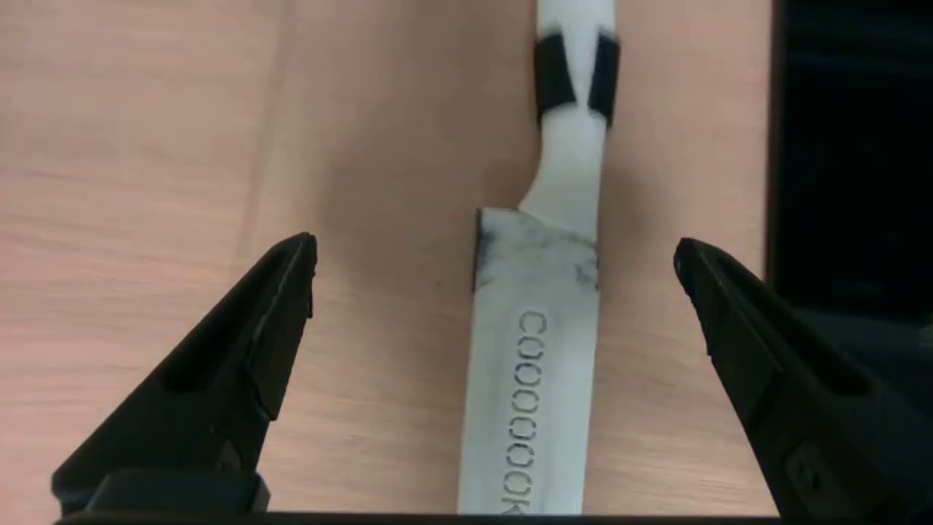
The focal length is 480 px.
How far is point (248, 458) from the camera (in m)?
0.083
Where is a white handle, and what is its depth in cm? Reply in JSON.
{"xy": [561, 199], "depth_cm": 18.0}
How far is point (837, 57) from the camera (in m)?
0.204
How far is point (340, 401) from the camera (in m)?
0.185
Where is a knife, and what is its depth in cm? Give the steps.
Pixel: (535, 285)
Edges: (476, 251), (596, 261)
Span in the image = sqrt((596 - 476)^2 + (261 - 251)^2) = 120 px
Real span ≈ 4.5 cm
Depth = focal length * real span / span in the image = 480 * 4.5 / 120 = 18.0 cm
